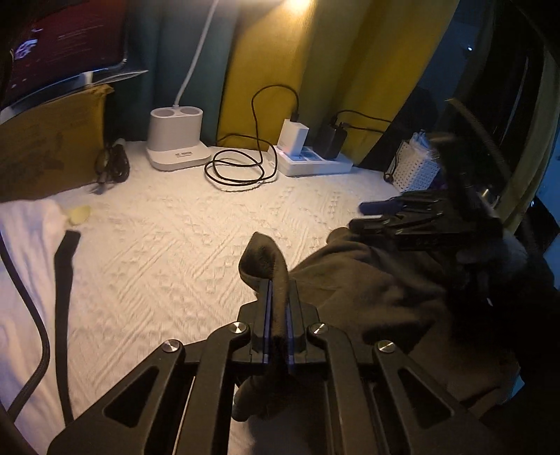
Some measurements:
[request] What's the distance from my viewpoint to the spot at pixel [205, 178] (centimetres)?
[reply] about 28.9cm
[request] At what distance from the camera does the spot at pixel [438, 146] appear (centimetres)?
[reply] about 14.0cm
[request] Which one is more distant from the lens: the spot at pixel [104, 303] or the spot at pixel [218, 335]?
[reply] the spot at pixel [104, 303]
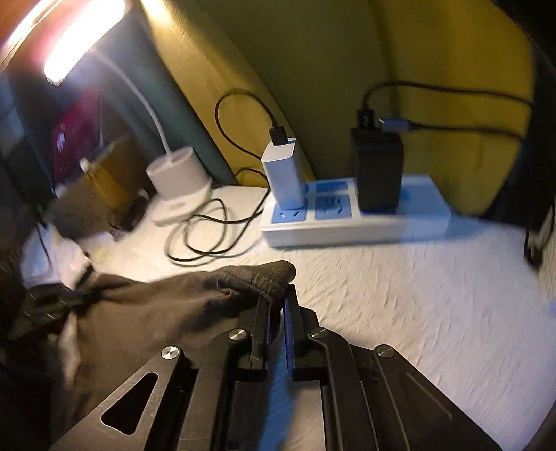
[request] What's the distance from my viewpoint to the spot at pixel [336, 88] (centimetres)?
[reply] about 15.1cm
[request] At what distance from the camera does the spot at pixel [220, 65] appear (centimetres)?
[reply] about 13.8cm
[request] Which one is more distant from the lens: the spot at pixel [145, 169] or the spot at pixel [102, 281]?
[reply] the spot at pixel [145, 169]
